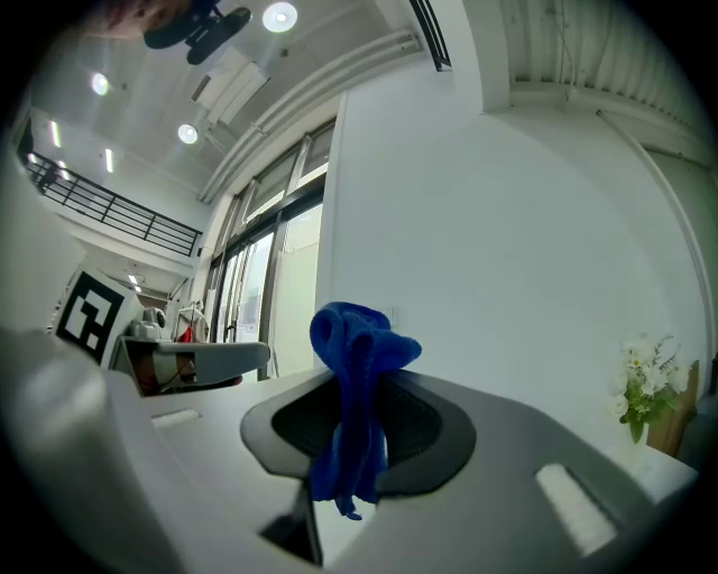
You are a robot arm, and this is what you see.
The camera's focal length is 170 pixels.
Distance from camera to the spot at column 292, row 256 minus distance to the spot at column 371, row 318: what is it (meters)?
Estimated 1.55 meters.
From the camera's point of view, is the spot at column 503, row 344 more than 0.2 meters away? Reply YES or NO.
YES.
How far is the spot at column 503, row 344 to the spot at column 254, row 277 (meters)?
Straight line: 2.35 meters.
